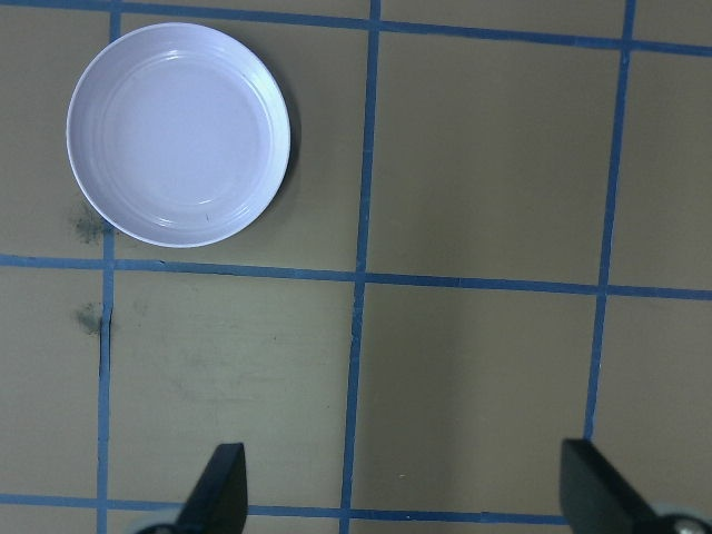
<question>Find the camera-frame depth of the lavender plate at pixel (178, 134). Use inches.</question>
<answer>18.9 in</answer>
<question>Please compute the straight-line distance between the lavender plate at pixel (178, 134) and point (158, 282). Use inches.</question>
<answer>5.6 in</answer>
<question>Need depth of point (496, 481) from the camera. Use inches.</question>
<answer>20.5 in</answer>
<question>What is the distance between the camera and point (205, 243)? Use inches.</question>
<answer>18.4 in</answer>
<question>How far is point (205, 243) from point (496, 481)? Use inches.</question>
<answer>14.6 in</answer>
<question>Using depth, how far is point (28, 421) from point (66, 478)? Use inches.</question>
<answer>2.7 in</answer>
